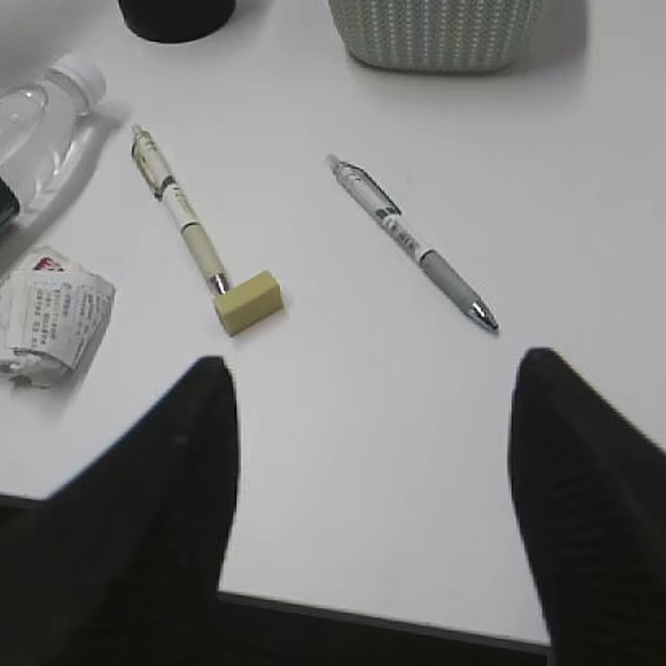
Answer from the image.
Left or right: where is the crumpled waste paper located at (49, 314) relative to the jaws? left
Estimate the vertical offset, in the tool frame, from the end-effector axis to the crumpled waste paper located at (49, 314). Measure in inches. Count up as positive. -4.1
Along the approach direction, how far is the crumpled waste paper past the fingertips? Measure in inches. 8.9
